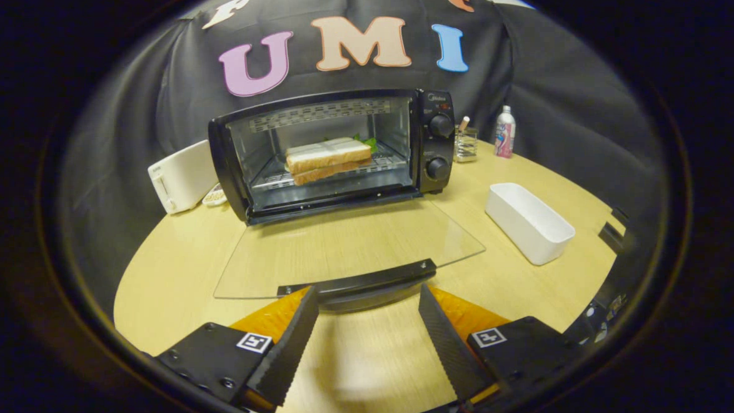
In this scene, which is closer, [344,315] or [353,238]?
[344,315]

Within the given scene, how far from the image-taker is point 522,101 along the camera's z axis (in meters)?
0.67

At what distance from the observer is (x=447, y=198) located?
1.129 feet

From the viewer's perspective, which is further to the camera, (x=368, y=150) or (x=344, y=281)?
(x=368, y=150)

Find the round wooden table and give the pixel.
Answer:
(164,271)

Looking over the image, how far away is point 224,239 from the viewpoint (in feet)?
0.92

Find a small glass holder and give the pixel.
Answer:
(466,142)

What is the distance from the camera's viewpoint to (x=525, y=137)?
0.75 m

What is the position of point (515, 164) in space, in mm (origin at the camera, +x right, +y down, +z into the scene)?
(452, -148, 494)

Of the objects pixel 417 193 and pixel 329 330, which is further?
pixel 417 193

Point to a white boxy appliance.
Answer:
(180, 176)

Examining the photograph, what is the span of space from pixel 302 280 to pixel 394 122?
0.29 metres

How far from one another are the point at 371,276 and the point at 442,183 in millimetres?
225

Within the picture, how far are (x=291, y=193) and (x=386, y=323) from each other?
244mm

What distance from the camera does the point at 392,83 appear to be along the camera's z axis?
25.82 inches

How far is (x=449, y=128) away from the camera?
0.24m

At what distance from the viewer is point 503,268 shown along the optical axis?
184 mm

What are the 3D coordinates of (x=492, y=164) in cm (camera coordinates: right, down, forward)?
(35.8, -13.8, 49.4)

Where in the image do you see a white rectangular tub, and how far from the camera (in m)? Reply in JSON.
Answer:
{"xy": [529, 222], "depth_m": 0.180}

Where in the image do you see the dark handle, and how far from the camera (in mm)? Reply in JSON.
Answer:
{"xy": [364, 283], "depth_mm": 154}

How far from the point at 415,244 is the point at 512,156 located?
61.7cm

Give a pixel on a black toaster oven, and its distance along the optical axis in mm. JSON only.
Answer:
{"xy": [333, 152], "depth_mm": 250}

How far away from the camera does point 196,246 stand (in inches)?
10.42
